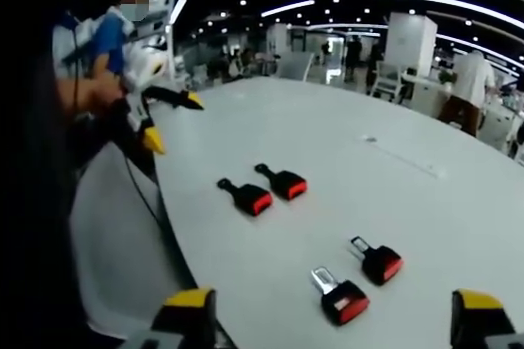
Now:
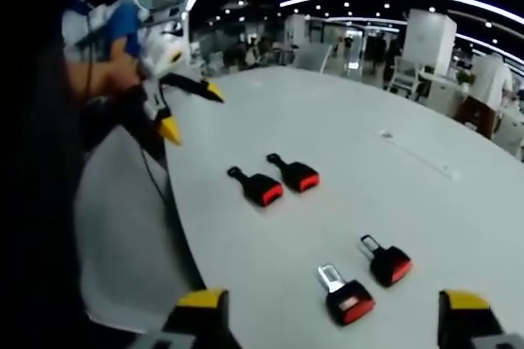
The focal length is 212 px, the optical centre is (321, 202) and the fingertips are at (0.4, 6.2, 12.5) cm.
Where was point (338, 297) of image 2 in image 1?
[332, 298]
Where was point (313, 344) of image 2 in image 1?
[311, 345]
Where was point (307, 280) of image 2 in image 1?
[301, 284]
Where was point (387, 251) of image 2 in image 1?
[377, 251]
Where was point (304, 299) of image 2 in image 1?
[299, 302]
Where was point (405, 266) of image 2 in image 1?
[396, 264]
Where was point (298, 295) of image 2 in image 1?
[292, 299]
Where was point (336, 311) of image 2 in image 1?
[332, 311]
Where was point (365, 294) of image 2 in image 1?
[359, 293]
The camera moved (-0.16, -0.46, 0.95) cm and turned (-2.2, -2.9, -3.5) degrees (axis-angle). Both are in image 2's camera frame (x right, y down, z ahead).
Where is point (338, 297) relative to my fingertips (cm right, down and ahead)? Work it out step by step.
Same point in image 1: (332, 298)
Lens distortion: small
Without the rotation = (332, 298) rotated by (2.2, 2.9, 3.5) degrees = (337, 289)
Parallax in y = 289 − 297 = -8 px, too small to triangulate
Depth ≈ 23.7 cm
Right of the camera ≈ 2.0 cm
Down from the camera ≈ 11.4 cm
From the fingertips = (right, down, depth) − fingertips = (2.0, 11.4, 23.7) − (0.4, 6.2, 12.5) = (1.6, 5.2, 11.2) cm
Between the fingers? no
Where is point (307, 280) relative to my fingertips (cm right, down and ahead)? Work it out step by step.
Same point in image 1: (301, 284)
Lens distortion: small
Without the rotation = (301, 284) rotated by (2.2, 2.9, 3.5) degrees = (307, 273)
Parallax in y = 273 − 280 = -7 px, too small to triangulate
Depth ≈ 27.7 cm
Right of the camera ≈ -1.9 cm
Down from the camera ≈ 10.7 cm
From the fingertips = (right, down, depth) − fingertips = (-1.9, 10.7, 27.7) − (0.4, 6.2, 12.5) = (-2.3, 4.5, 15.2) cm
Between the fingers? no
